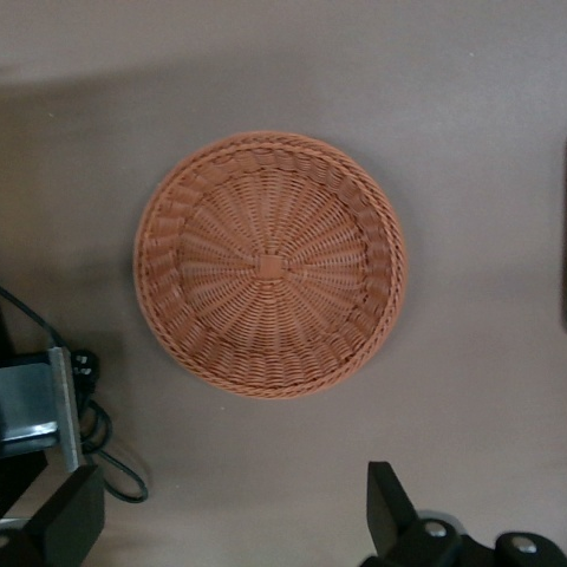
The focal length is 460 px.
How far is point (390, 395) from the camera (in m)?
0.59
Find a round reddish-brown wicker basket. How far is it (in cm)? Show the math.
Pixel: (269, 251)
Edges: (135, 265), (405, 265)
Span in the image = 405 - 135 = 270 px
True span ≈ 29.0 cm
Depth = focal length · true span / span in the image = 460 · 29.0 / 270 = 49.4 cm
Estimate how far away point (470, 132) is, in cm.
50.7
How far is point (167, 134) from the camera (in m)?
0.51
